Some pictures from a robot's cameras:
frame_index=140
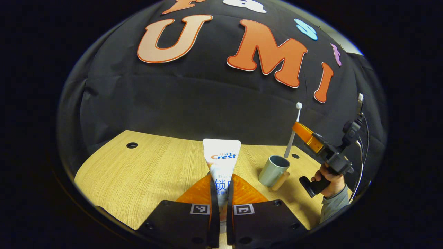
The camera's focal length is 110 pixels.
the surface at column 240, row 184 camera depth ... 3.9 inches.
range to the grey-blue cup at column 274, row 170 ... 11.6 inches.
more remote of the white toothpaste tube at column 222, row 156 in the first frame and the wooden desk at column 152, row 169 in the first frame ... The wooden desk.
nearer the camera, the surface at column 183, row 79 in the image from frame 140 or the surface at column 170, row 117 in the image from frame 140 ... The surface at column 183, row 79 in the image from frame 140.
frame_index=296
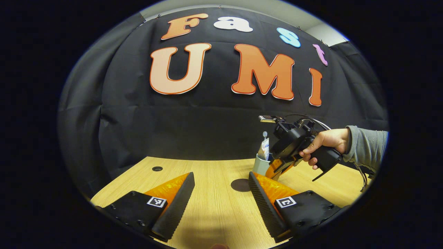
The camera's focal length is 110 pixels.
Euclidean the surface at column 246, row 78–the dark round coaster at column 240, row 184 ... 20.6 inches.
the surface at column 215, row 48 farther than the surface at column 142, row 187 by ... 5.9 inches.
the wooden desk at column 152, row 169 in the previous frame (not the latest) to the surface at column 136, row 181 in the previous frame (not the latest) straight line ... 3.2 inches.
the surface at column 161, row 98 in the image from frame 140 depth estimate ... 16.2 inches.
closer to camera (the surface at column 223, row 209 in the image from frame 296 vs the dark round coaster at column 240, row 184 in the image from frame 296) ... The surface at column 223, row 209 in the image from frame 296.
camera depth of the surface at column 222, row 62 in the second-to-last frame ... 14.1 inches.
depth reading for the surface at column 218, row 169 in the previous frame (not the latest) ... 4.4 inches.
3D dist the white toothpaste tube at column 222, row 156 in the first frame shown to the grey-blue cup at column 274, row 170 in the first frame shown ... 10.7 inches.
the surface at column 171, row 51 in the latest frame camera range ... 15.4 inches.
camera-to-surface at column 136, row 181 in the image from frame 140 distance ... 8.5 inches.
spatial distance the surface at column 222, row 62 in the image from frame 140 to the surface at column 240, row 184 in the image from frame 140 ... 16.9 inches.
